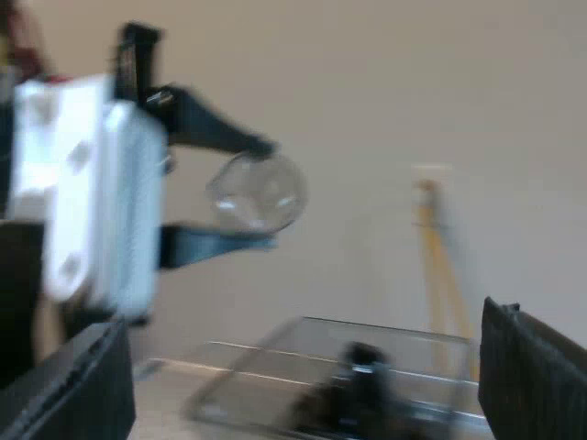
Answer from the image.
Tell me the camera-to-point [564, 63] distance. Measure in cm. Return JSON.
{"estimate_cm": 99.1}
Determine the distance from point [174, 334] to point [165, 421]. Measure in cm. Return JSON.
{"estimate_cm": 105.8}
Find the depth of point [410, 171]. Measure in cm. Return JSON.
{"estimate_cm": 111.9}
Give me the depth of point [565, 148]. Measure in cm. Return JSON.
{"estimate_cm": 101.7}
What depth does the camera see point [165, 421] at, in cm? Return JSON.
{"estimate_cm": 40.7}
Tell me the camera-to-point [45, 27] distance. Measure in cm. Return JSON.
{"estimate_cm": 140.3}
